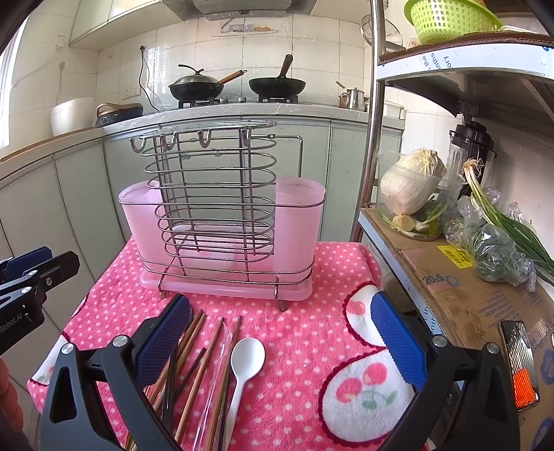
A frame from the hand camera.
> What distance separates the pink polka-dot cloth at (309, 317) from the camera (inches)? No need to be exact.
~11 in
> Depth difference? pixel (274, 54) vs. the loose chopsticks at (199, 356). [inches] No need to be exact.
~38 in
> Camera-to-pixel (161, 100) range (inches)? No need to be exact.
~50 in
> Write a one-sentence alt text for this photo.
A metal rack with pink containers stands on a patterned pink cloth in a kitchen, with utensils laid out in front of it and two pans on the counter behind.
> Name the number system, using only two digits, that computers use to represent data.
Binary
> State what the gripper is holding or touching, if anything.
The gripper doesn't appear to be holding anything.
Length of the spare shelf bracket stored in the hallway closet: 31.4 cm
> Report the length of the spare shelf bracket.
The spare shelf bracket is 31.4 cm long.
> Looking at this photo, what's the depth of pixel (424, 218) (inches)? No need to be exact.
~16 in
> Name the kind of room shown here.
A kitchen
